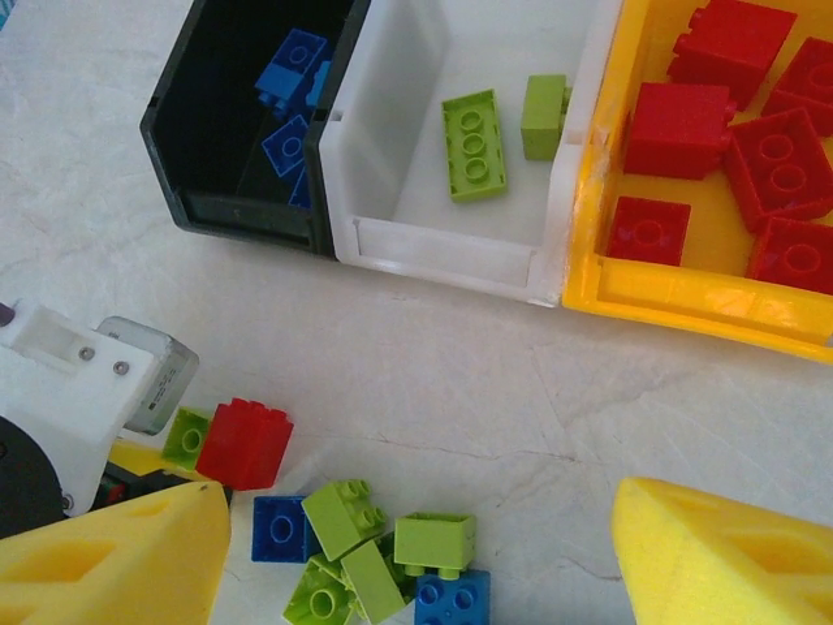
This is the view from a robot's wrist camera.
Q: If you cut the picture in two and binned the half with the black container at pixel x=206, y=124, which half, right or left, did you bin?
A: left
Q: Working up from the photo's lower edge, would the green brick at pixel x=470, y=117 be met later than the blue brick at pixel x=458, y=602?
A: yes
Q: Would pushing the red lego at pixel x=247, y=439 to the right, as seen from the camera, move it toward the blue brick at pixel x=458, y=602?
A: yes
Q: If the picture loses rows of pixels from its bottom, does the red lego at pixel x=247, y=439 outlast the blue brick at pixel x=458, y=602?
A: yes
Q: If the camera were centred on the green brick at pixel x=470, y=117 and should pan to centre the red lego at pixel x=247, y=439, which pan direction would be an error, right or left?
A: right
